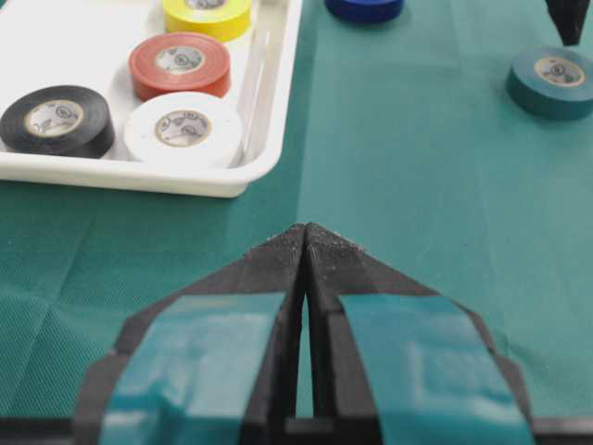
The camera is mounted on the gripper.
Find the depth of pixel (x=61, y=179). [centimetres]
about 31.7 centimetres

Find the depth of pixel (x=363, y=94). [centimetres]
about 40.9 centimetres

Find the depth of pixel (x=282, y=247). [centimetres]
about 12.6 centimetres

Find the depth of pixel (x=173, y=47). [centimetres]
about 39.4 centimetres

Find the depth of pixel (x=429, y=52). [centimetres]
about 45.0 centimetres

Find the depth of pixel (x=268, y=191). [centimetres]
about 34.0 centimetres

